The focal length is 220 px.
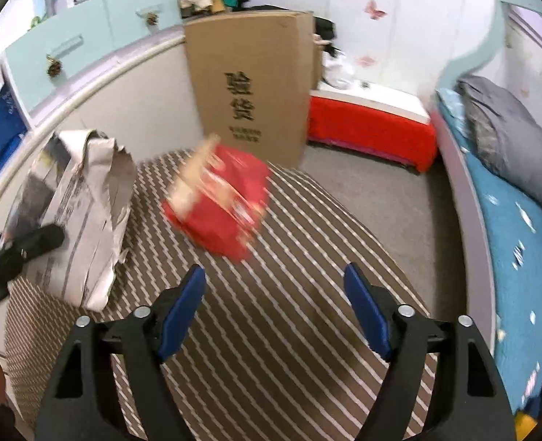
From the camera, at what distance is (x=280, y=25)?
0.503 m

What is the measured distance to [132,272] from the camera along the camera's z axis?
7.19 inches

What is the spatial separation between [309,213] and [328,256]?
0.047 meters

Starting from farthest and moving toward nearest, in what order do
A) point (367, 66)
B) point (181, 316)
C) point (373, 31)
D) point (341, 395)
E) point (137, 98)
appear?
point (367, 66) → point (373, 31) → point (137, 98) → point (341, 395) → point (181, 316)

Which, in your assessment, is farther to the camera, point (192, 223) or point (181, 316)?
point (192, 223)

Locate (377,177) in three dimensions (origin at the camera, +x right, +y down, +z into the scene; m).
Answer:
(0.609, -0.241, 1.176)

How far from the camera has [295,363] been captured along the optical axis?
0.460 ft

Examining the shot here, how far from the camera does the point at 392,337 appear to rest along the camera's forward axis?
2.49 inches

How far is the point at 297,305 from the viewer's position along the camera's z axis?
0.543 ft

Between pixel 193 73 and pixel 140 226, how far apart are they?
0.814 meters

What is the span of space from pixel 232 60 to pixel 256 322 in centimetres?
82.6

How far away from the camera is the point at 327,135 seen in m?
1.187

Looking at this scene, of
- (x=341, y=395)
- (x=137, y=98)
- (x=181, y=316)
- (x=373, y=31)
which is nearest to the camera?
(x=181, y=316)

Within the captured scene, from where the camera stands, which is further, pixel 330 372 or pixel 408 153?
pixel 408 153

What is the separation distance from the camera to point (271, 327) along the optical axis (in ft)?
0.515

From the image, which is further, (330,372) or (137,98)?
(137,98)

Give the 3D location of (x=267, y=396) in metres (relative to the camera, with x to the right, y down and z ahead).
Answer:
(-0.003, 0.128, 0.126)

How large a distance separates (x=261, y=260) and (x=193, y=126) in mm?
930

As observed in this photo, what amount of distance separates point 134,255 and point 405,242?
1.086 meters

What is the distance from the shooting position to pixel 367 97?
0.979 metres

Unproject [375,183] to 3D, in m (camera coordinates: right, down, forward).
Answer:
(0.584, -0.200, 1.151)

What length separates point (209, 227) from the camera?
0.160 m

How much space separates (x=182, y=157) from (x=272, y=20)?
0.594 m
